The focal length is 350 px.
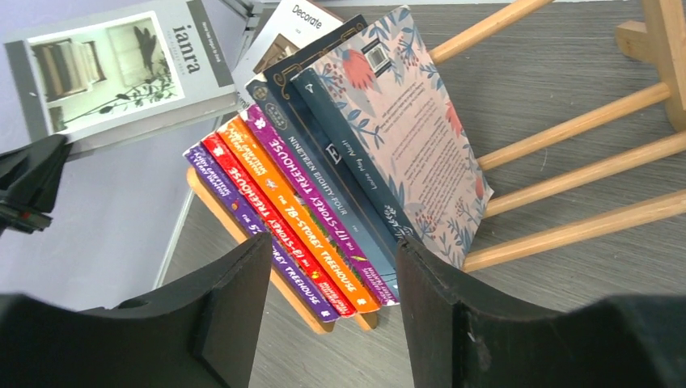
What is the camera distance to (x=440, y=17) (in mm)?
459

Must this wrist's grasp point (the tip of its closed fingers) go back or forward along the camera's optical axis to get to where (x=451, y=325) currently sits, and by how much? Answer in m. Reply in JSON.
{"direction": "back", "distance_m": 0.075}

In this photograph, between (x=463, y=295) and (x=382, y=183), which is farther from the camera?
(x=382, y=183)

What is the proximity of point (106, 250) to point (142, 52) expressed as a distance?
435 millimetres

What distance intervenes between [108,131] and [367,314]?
353 millimetres

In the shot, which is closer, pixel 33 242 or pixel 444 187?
pixel 444 187

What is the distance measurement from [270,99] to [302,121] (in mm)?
25

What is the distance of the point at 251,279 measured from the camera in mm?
116

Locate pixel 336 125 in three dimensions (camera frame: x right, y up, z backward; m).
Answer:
(-0.002, 0.048, -0.231)

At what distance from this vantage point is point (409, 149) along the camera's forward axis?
266 millimetres

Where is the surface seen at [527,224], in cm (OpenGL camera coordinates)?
(19.4, -2.7, -35.7)

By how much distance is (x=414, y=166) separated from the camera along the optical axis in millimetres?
268

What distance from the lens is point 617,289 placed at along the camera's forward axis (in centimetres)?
30.9

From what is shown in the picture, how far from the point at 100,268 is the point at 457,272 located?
76.1 cm

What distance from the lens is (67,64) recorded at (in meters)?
0.39

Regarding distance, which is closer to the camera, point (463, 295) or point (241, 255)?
point (463, 295)

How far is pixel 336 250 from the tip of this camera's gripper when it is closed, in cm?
13.2

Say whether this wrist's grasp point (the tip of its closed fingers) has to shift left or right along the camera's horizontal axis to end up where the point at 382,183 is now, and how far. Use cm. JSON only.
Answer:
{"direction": "right", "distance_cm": 3.3}

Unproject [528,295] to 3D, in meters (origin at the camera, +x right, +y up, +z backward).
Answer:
(0.188, -0.096, -0.344)

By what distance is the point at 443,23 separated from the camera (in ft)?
1.49

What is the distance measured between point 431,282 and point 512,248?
219 millimetres

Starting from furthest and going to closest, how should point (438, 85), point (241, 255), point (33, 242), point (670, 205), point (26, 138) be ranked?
point (33, 242)
point (26, 138)
point (438, 85)
point (670, 205)
point (241, 255)

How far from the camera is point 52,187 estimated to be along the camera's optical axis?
361mm

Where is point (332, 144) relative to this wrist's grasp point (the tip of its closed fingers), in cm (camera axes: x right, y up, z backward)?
(-0.2, 5.5, -9.3)

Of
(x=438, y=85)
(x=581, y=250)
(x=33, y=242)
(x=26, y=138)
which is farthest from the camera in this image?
(x=33, y=242)

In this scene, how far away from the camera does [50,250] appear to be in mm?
595

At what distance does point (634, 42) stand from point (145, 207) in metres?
0.78
